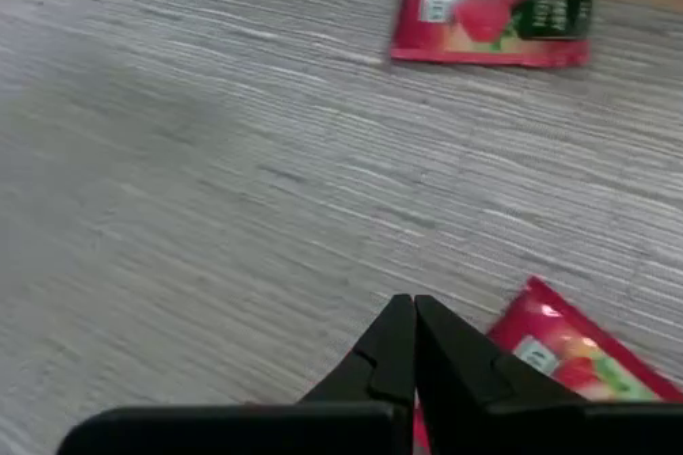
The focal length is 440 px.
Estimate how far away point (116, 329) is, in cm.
17.6
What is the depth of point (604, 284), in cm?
14.5
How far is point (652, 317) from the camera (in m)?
0.14
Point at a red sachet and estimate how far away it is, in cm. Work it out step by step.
Location: (470, 26)
Opposite edges: (397, 28), (587, 28)
Size in the image = 587 - 397 = 190 px
Physical size ≈ 7.7 cm
Depth = focal length * physical size / size in the image = 440 * 7.7 / 190 = 17.8 cm
